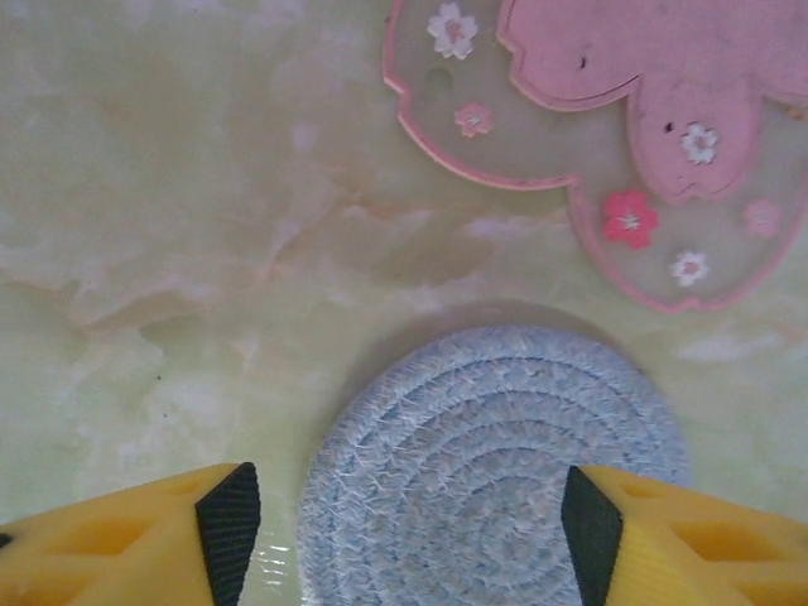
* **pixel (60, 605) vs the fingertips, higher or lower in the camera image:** lower
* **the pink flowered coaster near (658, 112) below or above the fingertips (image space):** above
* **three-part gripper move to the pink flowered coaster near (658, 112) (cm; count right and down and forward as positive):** [6.3, -5.3, 6.6]
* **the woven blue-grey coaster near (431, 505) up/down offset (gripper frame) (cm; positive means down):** 3.5
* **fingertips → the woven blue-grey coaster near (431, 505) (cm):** 3.9
